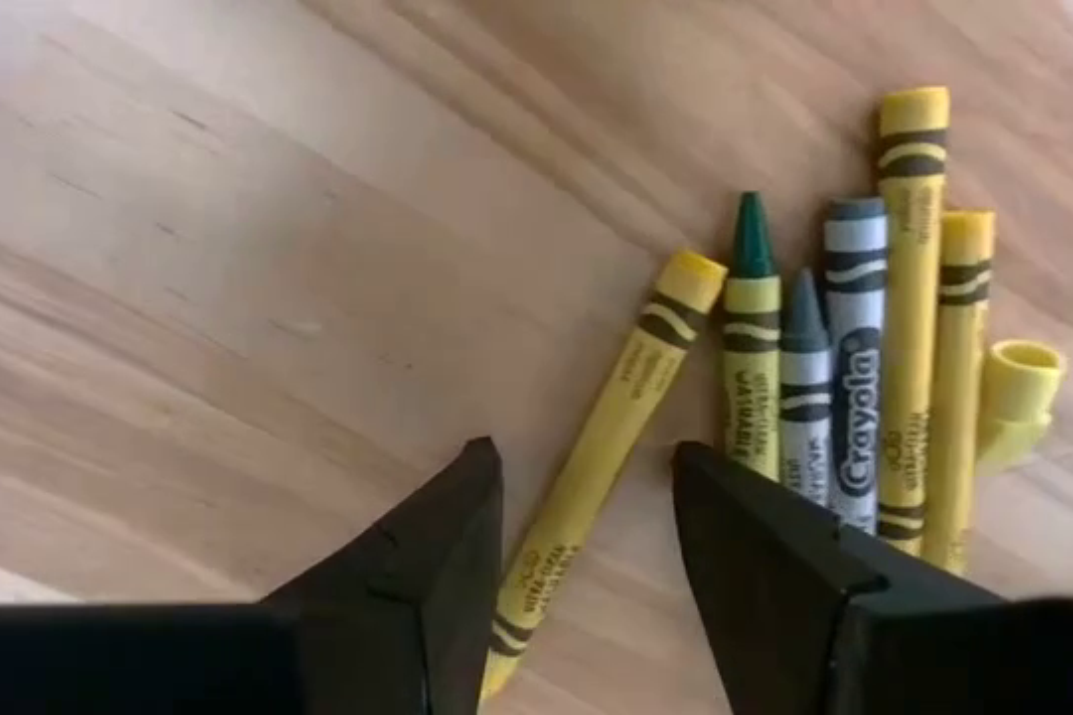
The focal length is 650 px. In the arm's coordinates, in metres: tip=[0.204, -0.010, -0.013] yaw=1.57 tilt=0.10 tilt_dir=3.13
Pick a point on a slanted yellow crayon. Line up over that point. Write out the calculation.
Slanted yellow crayon: at (605, 447)
Where the gripper would land: (596, 467)
Offset right in the picture ≈ 0.001 m
Offset up in the picture ≈ 0.004 m
Picture right, in the arm's axes = (cos(yaw), sin(yaw)) = (cos(1.57), sin(1.57)) = (0.001, 1.000)
Picture up, in the arm's axes = (-sin(yaw), cos(yaw)) = (-1.000, 0.001)
Move = offset right * picture right + offset up * picture up = 0.001 * (0.001, 1.000) + 0.004 * (-1.000, 0.001) = (-0.004, 0.001) m
New position = tip + move = (0.204, -0.010) + (-0.004, 0.001) = (0.200, -0.009) m
Distance to move = sqrt((-0.004)^2 + 0.001^2) = 0.004 m
Lined up before the move (within 0.02 m)? 0.004 < 0.02, so yes
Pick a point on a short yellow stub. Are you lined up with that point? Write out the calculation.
Short yellow stub: at (1016, 388)
Where the gripper would land: (596, 467)
Offset right in the picture ≈ 0.070 m
Offset up in the picture ≈ 0.014 m
Picture right, in the arm's axes = (cos(yaw), sin(yaw)) = (cos(1.57), sin(1.57)) = (0.001, 1.000)
Picture up, in the arm's axes = (-sin(yaw), cos(yaw)) = (-1.000, 0.001)
Move = offset right * picture right + offset up * picture up = 0.070 * (0.001, 1.000) + 0.014 * (-1.000, 0.001) = (-0.014, 0.070) m
New position = tip + move = (0.204, -0.010) + (-0.014, 0.070) = (0.190, 0.060) m
Distance to move = sqrt((-0.014)^2 + 0.070^2) = 0.071 m
Lined up (within 0.02 m)? 0.071 >= 0.02, so no
